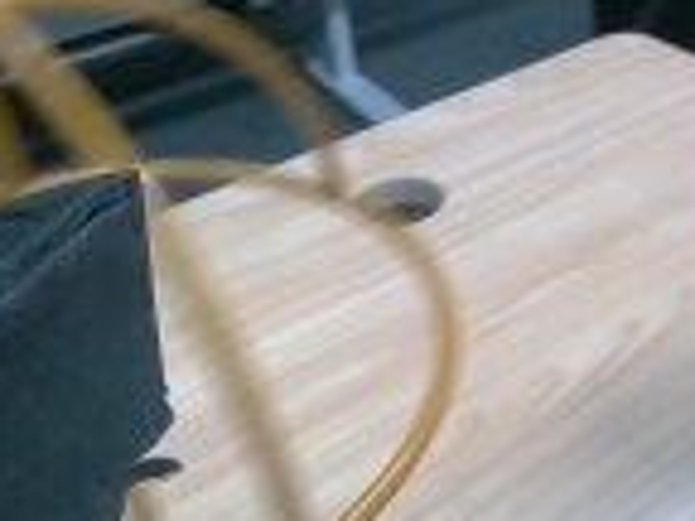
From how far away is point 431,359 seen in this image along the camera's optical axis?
47.8 cm

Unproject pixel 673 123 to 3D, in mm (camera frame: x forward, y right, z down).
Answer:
(619, 200, -84)

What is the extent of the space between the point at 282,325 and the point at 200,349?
39 millimetres

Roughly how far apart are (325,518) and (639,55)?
426mm

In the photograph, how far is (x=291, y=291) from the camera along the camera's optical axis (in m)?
0.538

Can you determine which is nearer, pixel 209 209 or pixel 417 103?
pixel 209 209

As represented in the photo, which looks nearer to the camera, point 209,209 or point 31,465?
point 31,465

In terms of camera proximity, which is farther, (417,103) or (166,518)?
(417,103)

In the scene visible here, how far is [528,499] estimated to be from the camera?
1.323 ft

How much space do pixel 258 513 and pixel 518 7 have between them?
200.8 cm

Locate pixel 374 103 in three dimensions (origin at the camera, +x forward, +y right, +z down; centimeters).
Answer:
(193.1, 5.3, -28.9)

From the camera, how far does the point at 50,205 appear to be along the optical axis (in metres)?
0.091

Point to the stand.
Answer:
[12,45]

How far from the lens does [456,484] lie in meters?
0.416

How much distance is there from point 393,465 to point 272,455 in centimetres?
4.6

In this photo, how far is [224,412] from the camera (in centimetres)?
47.5

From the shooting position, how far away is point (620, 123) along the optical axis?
628 mm

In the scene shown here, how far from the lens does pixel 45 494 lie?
8.4 cm
